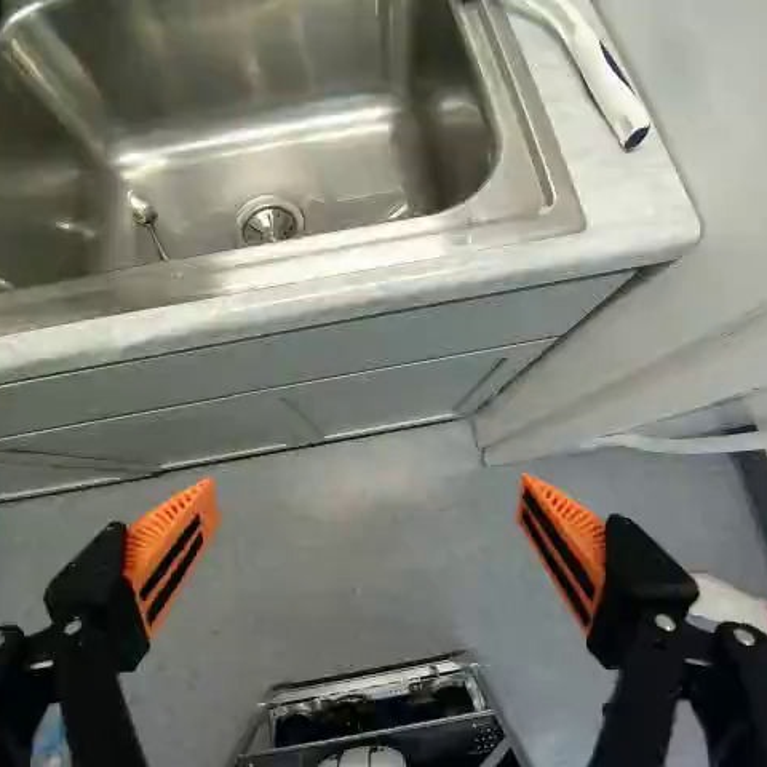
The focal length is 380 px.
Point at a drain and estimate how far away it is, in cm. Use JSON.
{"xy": [266, 219], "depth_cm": 56.8}
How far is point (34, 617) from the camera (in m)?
1.085
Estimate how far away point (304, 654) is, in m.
1.031
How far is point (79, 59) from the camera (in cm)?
48.2
